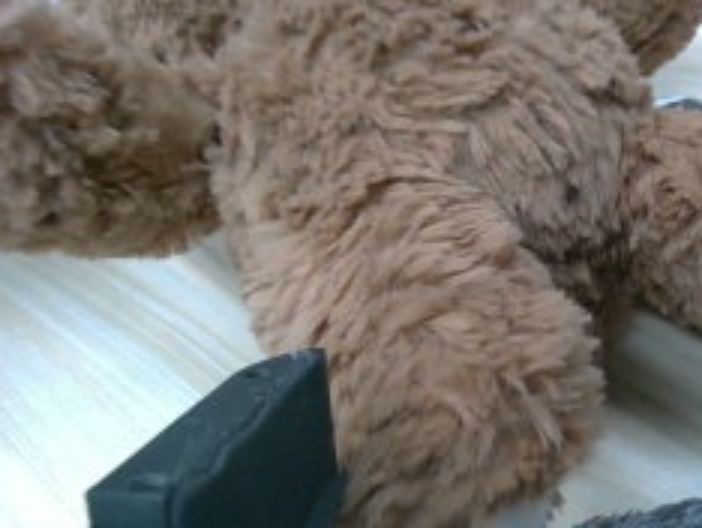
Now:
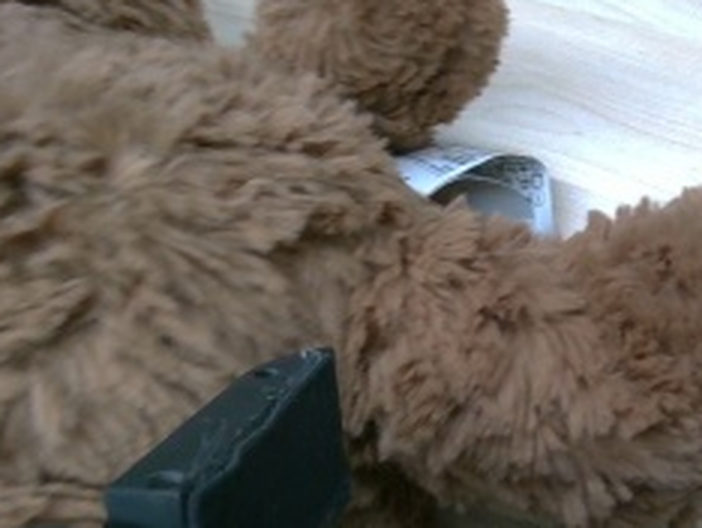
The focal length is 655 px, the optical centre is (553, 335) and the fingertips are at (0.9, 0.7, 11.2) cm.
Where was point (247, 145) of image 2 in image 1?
[569, 34]
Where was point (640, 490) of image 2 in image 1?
out of view
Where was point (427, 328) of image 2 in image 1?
[674, 164]
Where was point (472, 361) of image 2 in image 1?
out of view
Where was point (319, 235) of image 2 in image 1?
[610, 95]
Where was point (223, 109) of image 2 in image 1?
[556, 9]
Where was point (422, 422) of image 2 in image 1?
[671, 218]
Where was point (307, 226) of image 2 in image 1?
[608, 85]
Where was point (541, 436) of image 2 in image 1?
out of view
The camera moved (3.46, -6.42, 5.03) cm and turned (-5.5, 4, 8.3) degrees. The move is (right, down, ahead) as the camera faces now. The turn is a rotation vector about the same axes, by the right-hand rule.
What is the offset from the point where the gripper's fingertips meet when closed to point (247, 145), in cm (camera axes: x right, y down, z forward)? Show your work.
In image 1: (569, 34)
Lens distortion: small
With the camera's turn undone = (569, 34) rotated by (5.5, -4, -8.3) degrees = (472, -43)
Parallax in x = 472 - 247 = 225 px
Pixels from centre = 472 - 553 = -81 px
Depth = (focal length * move right - pixels from centre * move ahead) / parallax = (655 * 3.46 - (-81) * 5.03) / 225 = (2266.3 - (-407.43)) / 225 = 2673.73 / 225 = 11.9 cm
Right of the camera = (x - centre x) * depth / focal length = (247 - 553) * 11.9 / 655 = -5.6 cm
Down from the camera = (y - centre y) * depth / focal length = (145 - 335) * 11.9 / 655 = -3.5 cm
From the fingertips = (right, down, depth) - fingertips = (-5.6, -3.5, 11.9) - (0.9, 0.7, 11.2) = (-6.5, -4.2, 0.7) cm
Would the fingertips close on that exact spot? no
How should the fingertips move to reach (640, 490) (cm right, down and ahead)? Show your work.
In image 1: out of view, so can't triangulate
Depth ~ 12.9 cm
Right of the camera = (x - centre x) * depth / focal length = (640 - 553) * 12.9 / 655 = 1.7 cm
Down from the camera = (y - centre y) * depth / focal length = (490 - 335) * 12.9 / 655 = 3.1 cm
From the fingertips = (right, down, depth) - fingertips = (1.7, 3.1, 12.9) - (0.9, 0.7, 11.2) = (0.8, 2.4, 1.7) cm
Would the fingertips close on that exact spot? no
